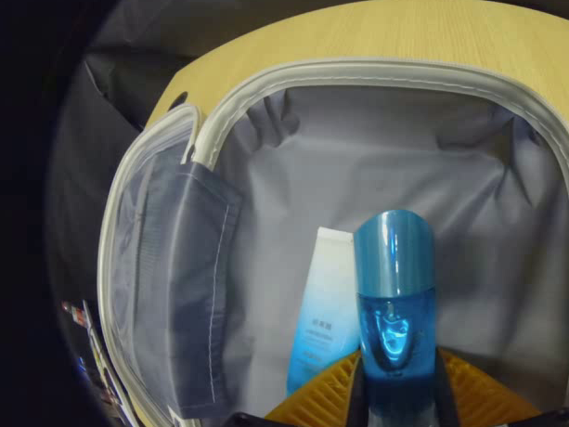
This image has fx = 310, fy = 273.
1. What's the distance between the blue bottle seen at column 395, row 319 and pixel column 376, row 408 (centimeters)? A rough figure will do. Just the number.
5
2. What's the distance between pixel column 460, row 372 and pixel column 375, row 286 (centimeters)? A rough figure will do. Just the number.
5
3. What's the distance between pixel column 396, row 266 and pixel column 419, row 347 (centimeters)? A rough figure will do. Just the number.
4
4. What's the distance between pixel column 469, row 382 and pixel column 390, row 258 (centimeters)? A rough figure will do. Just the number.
6
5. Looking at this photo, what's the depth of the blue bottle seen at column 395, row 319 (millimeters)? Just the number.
102
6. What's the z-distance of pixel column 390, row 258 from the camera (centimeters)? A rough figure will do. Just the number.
10
